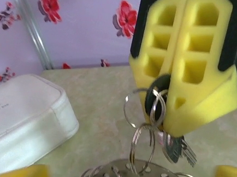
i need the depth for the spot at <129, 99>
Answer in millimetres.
539 mm
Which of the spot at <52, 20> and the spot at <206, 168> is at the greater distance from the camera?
the spot at <52, 20>
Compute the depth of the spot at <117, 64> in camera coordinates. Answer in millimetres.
794 mm
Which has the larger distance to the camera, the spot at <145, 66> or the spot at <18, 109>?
the spot at <18, 109>
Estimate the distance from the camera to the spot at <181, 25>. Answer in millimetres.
95 mm
